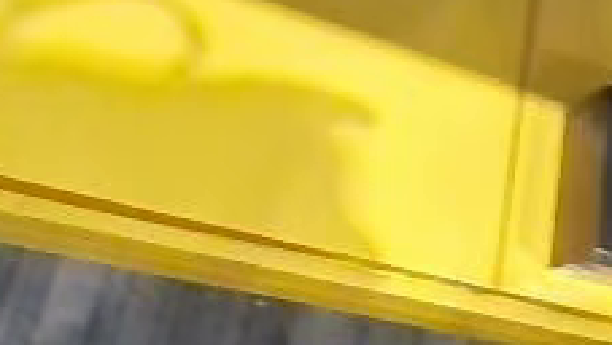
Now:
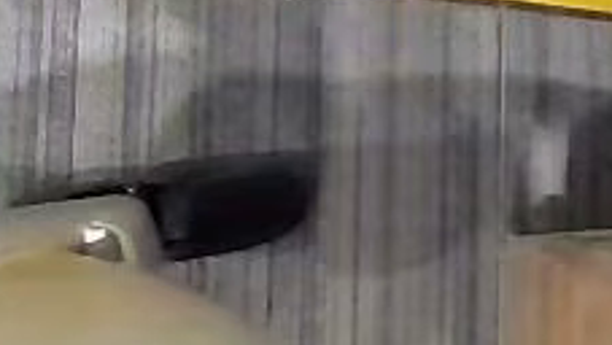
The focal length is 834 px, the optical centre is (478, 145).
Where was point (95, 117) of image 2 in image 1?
out of view
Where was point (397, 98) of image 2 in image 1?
out of view
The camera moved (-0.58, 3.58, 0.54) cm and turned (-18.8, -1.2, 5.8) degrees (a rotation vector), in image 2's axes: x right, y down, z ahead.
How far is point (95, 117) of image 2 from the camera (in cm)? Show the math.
Same point in image 1: out of view, so can't triangulate
Depth by eye: about 56.0 cm
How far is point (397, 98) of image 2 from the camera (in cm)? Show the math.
Same point in image 1: out of view, so can't triangulate
Depth by eye: about 63.2 cm
